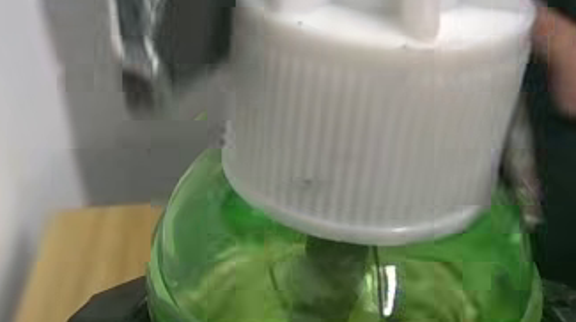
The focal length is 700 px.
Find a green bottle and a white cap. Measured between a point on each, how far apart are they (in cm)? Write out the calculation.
Green bottle: at (344, 282), depth ~ 6.4 cm
White cap: at (383, 16), depth ~ 5.5 cm
Difference in the image plane ~ 2.2 cm
Depth difference = 6.4 - 5.5 = 0.9 cm
Distance = sqrt(difference in the image plane**2 + depth difference**2) = sqrt(2.2**2 + 0.9**2) = 2.4 cm
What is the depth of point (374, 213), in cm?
6.0
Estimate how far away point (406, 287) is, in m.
0.064
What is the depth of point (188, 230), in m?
0.071
